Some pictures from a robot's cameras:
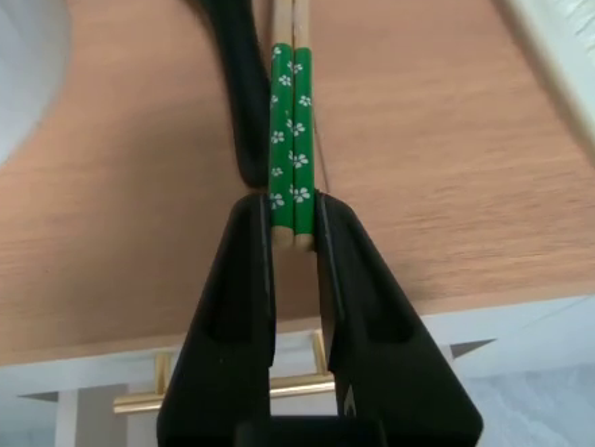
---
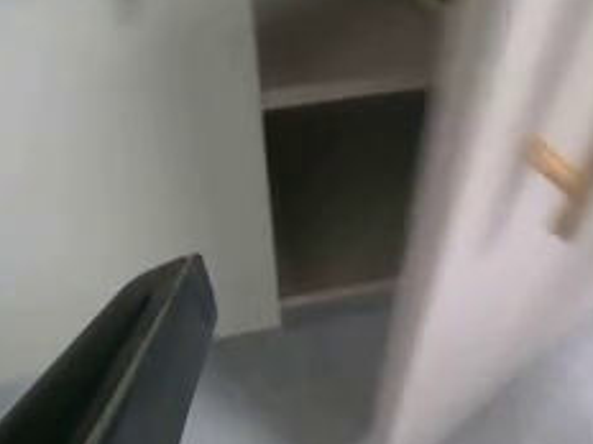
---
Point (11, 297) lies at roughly 64.4 cm from the camera.
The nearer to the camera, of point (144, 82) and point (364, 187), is point (144, 82).
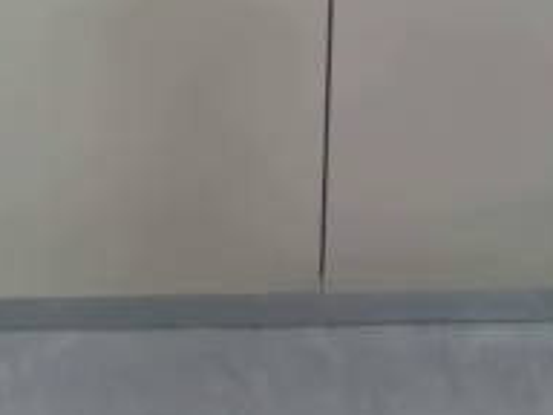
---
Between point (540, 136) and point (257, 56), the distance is 21.7 cm.
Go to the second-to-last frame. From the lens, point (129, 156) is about 53.2 cm away.
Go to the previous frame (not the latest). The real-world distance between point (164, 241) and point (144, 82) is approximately 16.7 cm.
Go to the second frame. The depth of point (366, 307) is 90.6 cm.
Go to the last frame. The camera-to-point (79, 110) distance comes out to 66.1 cm.
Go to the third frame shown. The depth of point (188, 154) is 69.5 cm.
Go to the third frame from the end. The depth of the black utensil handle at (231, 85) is 16.1 cm.
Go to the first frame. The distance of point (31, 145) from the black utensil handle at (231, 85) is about 8.3 cm.
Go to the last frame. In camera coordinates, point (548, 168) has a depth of 71.0 cm.
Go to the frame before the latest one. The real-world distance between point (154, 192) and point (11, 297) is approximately 15.5 cm.
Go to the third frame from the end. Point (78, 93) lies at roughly 17.4 cm from the camera.
